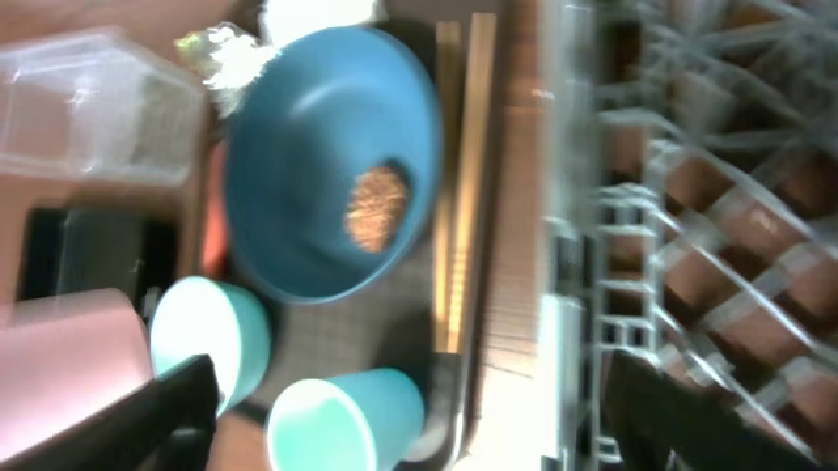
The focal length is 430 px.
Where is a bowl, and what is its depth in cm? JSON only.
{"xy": [335, 118], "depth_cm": 35.8}
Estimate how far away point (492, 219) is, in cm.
29.4
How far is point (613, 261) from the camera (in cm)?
25.2
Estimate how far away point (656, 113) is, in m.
0.239
